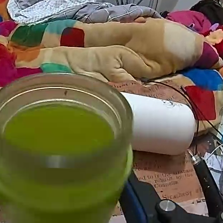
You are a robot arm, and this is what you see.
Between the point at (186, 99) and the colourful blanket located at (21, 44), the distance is 54.2 centimetres.
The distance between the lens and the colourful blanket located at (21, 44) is 66.2 centimetres.
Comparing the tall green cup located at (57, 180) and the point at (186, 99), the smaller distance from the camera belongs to the tall green cup located at (57, 180).
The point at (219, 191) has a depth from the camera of 48.6 centimetres.
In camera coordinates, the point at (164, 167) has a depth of 34.4 centimetres.
